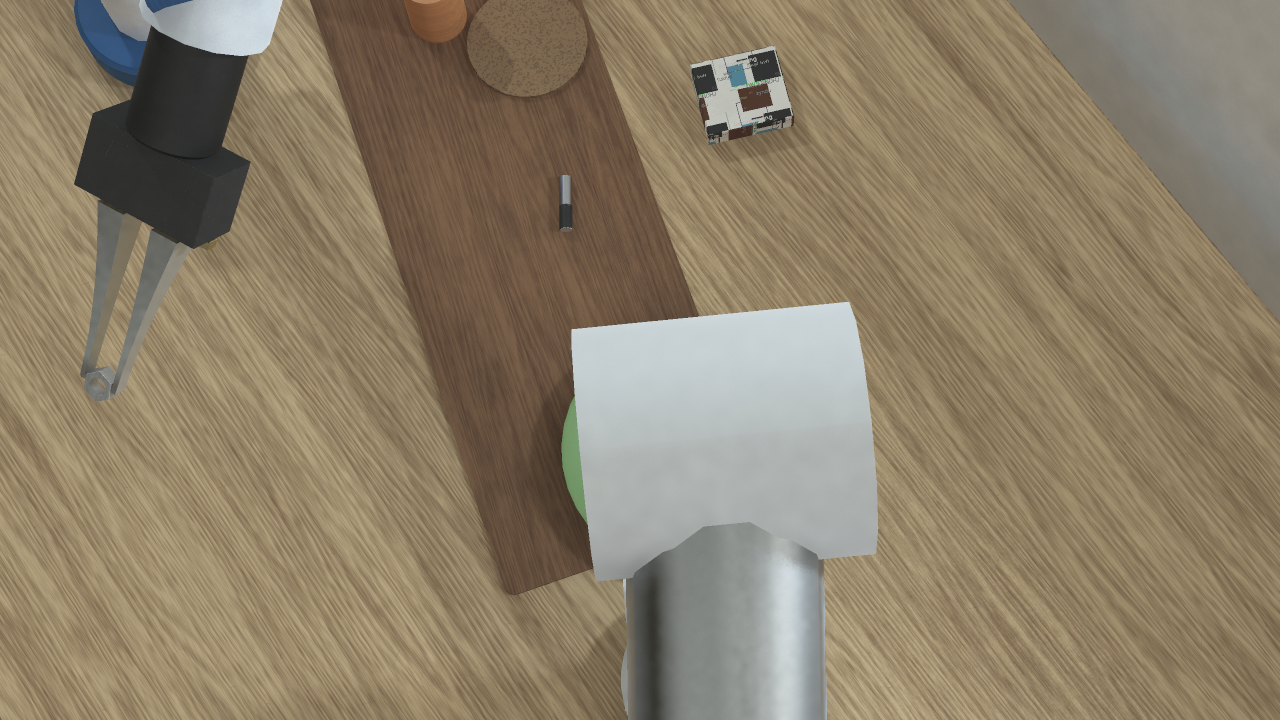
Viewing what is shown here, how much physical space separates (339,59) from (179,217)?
48.6 cm

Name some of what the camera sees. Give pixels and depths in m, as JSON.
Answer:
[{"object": "box", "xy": [742, 95], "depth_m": 1.750}, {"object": "coaster", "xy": [527, 46], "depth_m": 1.784}]

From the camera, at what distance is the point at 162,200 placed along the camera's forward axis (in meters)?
1.332

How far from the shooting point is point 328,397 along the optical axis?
1.710m

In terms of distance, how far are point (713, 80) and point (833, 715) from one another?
19.75 inches

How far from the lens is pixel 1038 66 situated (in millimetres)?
1771

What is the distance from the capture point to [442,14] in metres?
1.747

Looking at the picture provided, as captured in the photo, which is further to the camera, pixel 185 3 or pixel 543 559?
pixel 543 559

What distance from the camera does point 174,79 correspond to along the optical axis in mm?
1293

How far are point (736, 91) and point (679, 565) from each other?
0.899 metres

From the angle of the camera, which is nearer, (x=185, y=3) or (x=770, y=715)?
(x=770, y=715)

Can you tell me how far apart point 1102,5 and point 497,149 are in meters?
0.497

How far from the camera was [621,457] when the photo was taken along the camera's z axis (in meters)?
0.889

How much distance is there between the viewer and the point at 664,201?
1.748 m

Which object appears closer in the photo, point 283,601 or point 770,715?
point 770,715

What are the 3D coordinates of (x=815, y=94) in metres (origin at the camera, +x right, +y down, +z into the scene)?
(0.139, -0.210, 1.770)

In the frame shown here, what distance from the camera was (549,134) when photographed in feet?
5.791

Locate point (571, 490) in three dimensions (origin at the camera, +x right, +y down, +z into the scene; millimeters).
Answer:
(-51, 97, 1656)
